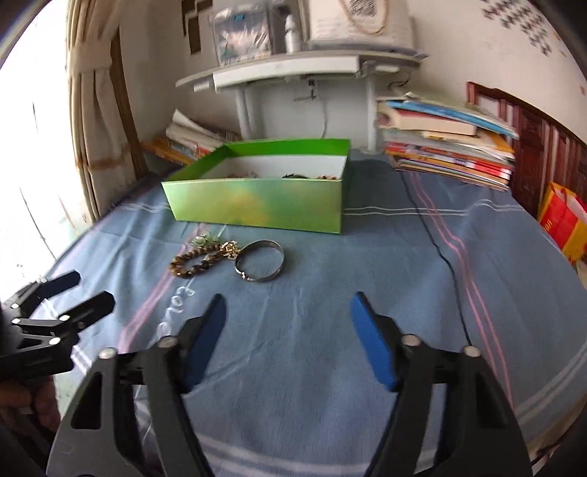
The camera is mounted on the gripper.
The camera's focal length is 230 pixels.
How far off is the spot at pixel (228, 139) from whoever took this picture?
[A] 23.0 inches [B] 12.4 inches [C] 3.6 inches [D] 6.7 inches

A

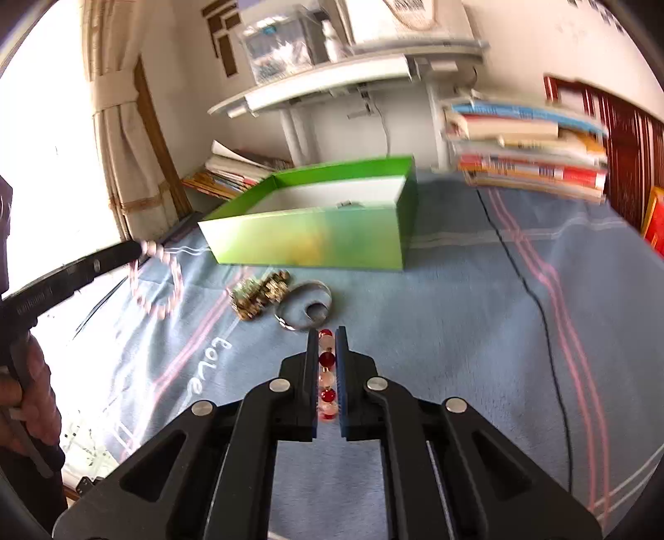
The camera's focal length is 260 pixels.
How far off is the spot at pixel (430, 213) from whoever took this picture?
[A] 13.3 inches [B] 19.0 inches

A

